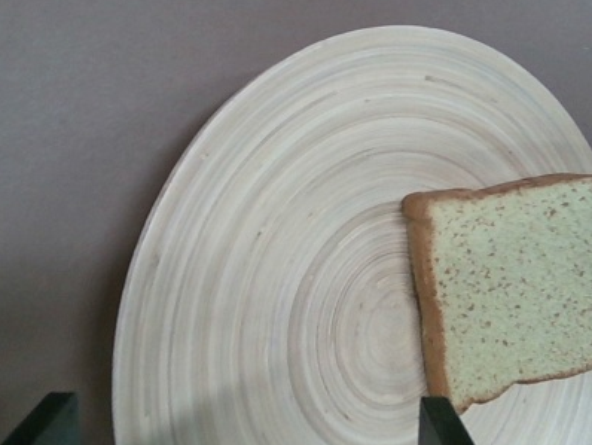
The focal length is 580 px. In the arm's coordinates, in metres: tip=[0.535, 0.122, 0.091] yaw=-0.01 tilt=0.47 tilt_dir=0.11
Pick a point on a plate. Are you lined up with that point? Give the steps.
Plate: pixel (271, 377)
Going straight down, the gripper lands at: (181, 344)
Error right in the picture ≈ 0.045 m
Error up in the picture ≈ -0.027 m
Picture right, in the arm's axes = (cos(yaw), sin(yaw)) = (cos(-0.01), sin(-0.01)) = (1.000, -0.010)
Picture up, in the arm's axes = (-sin(yaw), cos(yaw)) = (0.010, 1.000)
Move = error right × picture right + error up × picture up = 0.045 × (1.000, -0.010) + (-0.027) × (0.010, 1.000) = (0.045, -0.027) m
Goal = tip + move = (0.535, 0.122) + (0.045, -0.027) = (0.580, 0.095) m
Distance to move = √(0.045² + (-0.027)²) = 0.052 m
Lined up (within 0.02 m)? 0.052 ≥ 0.02, so no
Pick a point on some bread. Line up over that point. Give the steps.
Bread: pixel (536, 268)
Going straight down, the gripper lands at: (181, 344)
Error right in the picture ≈ 0.190 m
Error up in the picture ≈ 0.012 m
Picture right, in the arm's axes = (cos(yaw), sin(yaw)) = (cos(-0.01), sin(-0.01)) = (1.000, -0.010)
Picture up, in the arm's axes = (-sin(yaw), cos(yaw)) = (0.010, 1.000)
Move = error right × picture right + error up × picture up = 0.190 × (1.000, -0.010) + 0.012 × (0.010, 1.000) = (0.190, 0.010) m
Goal = tip + move = (0.535, 0.122) + (0.190, 0.010) = (0.725, 0.132) m
Distance to move = √(0.190² + 0.010²) = 0.190 m
Lined up before moving (within 0.02 m)? 0.190 ≥ 0.02, so no
